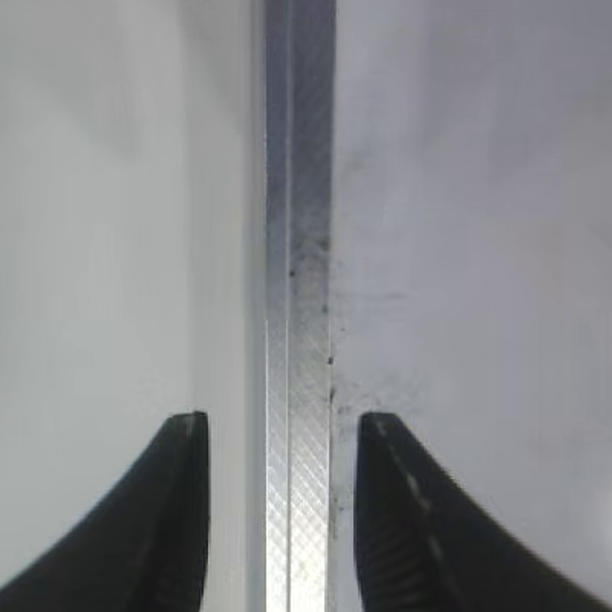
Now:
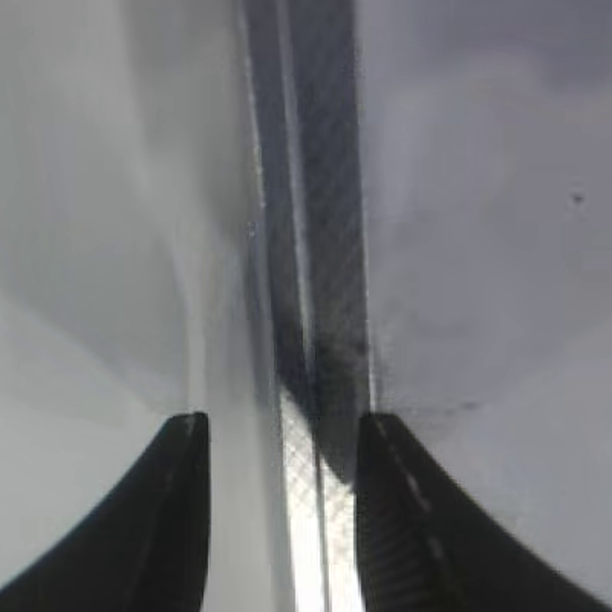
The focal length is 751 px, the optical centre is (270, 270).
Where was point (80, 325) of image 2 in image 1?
[125, 220]
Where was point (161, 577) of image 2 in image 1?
on the gripper
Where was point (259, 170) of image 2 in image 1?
[261, 116]
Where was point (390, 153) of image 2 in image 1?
[352, 110]
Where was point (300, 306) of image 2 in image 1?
[284, 217]
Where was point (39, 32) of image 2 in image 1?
[119, 7]
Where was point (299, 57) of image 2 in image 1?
[293, 38]
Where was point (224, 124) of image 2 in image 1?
[239, 82]
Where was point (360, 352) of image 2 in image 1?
[324, 254]
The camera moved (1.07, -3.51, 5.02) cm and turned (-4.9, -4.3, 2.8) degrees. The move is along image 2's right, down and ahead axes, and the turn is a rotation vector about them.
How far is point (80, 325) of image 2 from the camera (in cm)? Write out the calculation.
Same point in image 1: (125, 220)
Lens distortion: small
With the camera's turn undone = (125, 220) rotated by (4.9, 4.3, -2.8) degrees = (178, 162)
Shift in y = 162 - 325 = -163 px
Pixels from centre = 162 - 270 = -108 px
Depth = (focal length * move down - pixels from centre * move ahead) / shift = (751 * (-3.51) - (-108) * 5.02) / (-163) = (-2636.01 - (-542.16)) / (-163) = -2093.85 / (-163) = 12.8 cm
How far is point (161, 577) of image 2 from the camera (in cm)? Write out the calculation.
Same point in image 1: it moves with the camera, so can't triangulate
Depth by eye: about 7.7 cm
